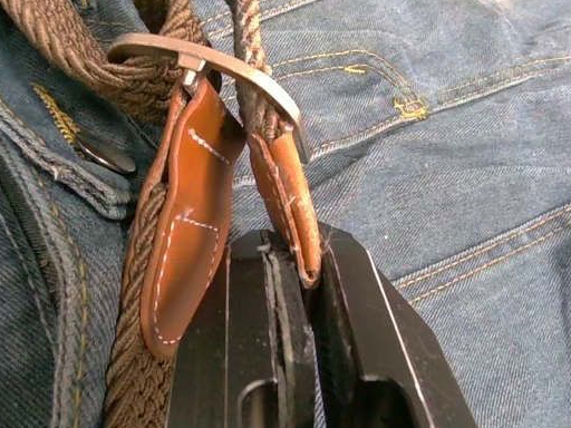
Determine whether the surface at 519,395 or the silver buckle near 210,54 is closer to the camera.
the silver buckle near 210,54
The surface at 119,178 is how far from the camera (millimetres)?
111 mm
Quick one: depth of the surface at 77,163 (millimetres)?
106 mm
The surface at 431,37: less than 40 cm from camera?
yes
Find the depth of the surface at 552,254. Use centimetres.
18.8 cm
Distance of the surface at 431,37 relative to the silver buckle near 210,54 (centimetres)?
18.8 cm
